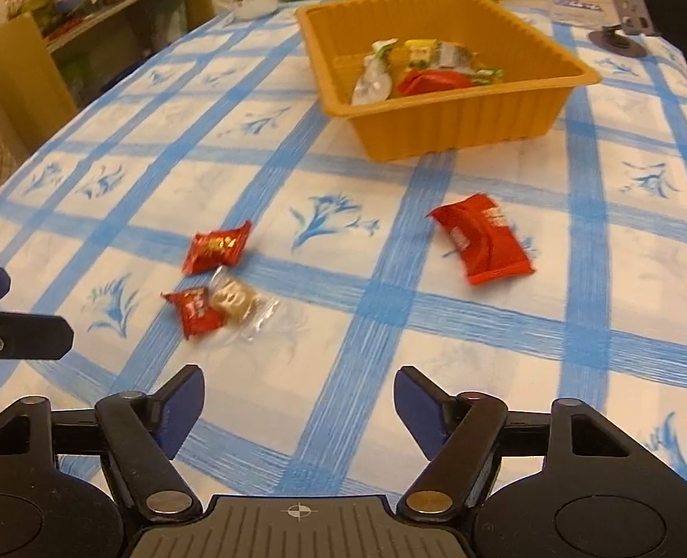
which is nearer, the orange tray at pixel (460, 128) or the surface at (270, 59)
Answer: orange tray at pixel (460, 128)
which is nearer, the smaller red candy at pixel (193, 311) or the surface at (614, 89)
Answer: smaller red candy at pixel (193, 311)
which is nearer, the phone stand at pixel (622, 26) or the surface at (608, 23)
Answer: phone stand at pixel (622, 26)
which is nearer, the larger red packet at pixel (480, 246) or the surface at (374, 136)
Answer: larger red packet at pixel (480, 246)
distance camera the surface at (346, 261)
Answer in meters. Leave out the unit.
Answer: 0.275
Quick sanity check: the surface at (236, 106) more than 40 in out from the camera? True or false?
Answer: False.
